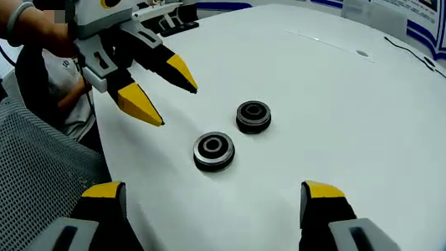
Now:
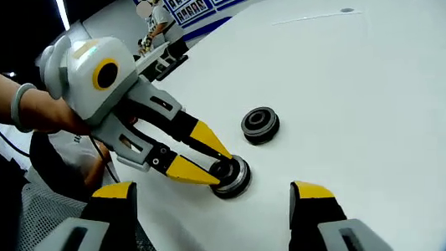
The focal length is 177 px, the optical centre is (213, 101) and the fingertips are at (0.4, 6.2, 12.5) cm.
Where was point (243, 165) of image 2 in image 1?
[230, 146]
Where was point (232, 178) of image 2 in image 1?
[217, 154]
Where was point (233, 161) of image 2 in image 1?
[223, 140]
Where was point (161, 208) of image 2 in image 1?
[134, 160]
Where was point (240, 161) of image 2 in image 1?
[229, 142]
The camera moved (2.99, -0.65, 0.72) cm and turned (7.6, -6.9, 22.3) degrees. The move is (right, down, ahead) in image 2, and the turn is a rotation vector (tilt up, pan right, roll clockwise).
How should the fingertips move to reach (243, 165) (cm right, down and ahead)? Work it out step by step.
In image 1: (230, 146)
Lens distortion: small
Corrected for the turn = (230, 146) rotated by (-7.6, 6.9, -22.3) degrees = (274, 158)
Shift in x = 274 - 243 = 31 px
Pixels from centre = 274 - 213 = 61 px
Depth = (focal length * move right - pixels from centre * move ahead) / shift = (177 * 2.99 - 61 * 0.72) / 31 = (529.23 - 43.92) / 31 = 485.31 / 31 = 15.7 cm
Right of the camera ~ 2.8 cm
Down from the camera ~ 6.0 cm
From the fingertips = (right, down, depth) - fingertips = (2.8, 6.0, 15.7) - (0.4, 6.2, 12.5) = (2.4, -0.2, 3.2) cm
Would closing now pinch that exact spot? no
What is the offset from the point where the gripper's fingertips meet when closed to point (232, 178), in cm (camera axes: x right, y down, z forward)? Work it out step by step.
In image 1: (217, 154)
Lens distortion: small
Corrected for the turn = (217, 154) rotated by (-7.6, 6.9, -22.3) degrees = (265, 171)
Shift in x = 265 - 232 = 33 px
Pixels from centre = 265 - 213 = 52 px
Depth = (focal length * move right - pixels from centre * move ahead) / shift = (177 * 2.99 - 52 * 0.72) / 33 = (529.23 - 37.44) / 33 = 491.79 / 33 = 14.9 cm
Right of the camera ~ 1.7 cm
Down from the camera ~ 7.0 cm
From the fingertips = (right, down, depth) - fingertips = (1.7, 7.0, 14.9) - (0.4, 6.2, 12.5) = (1.3, 0.8, 2.4) cm
Would closing now pinch that exact spot? no
